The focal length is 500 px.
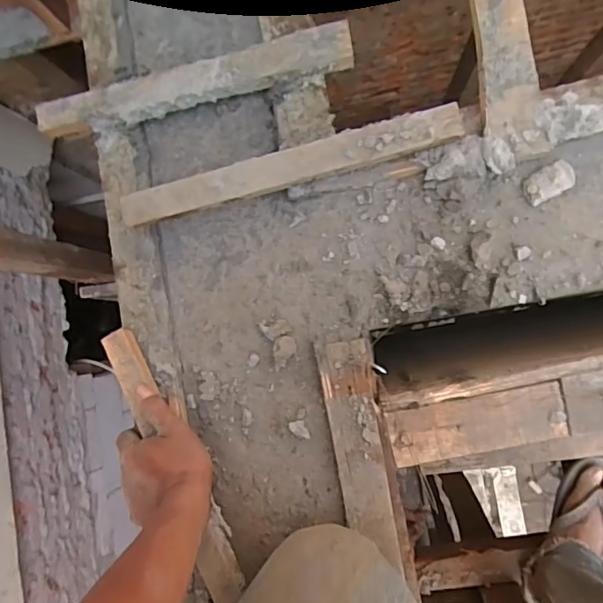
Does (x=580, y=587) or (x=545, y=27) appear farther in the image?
(x=545, y=27)

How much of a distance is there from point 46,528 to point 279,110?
1648mm

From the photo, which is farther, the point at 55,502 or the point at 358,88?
the point at 358,88

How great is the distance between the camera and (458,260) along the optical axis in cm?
50.7

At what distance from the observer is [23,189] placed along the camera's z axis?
169.8 centimetres

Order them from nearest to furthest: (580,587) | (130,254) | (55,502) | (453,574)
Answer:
(130,254)
(580,587)
(453,574)
(55,502)

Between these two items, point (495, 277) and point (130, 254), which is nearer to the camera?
point (495, 277)

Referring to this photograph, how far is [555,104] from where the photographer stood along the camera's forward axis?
490 millimetres

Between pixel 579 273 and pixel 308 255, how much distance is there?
268 mm

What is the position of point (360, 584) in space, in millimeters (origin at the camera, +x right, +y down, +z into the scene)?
(46, 223, 397)

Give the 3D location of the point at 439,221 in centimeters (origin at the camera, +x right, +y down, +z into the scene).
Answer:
(14.1, -8.1, 51.4)

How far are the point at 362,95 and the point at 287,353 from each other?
179.2cm

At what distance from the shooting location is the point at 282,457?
528 millimetres

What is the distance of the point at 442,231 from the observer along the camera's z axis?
1.679 feet

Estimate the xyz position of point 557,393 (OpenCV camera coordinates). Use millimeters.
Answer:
(242, 87, 476)

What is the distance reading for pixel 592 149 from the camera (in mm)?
495

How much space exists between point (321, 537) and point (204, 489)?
113 millimetres

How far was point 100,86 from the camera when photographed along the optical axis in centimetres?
55.7

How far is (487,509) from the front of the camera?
5.767ft

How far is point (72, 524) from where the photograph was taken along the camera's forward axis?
69.48 inches

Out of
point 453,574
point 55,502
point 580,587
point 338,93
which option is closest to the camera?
point 580,587

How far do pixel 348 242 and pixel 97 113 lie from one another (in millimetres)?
301

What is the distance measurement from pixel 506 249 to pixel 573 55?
1.88 m
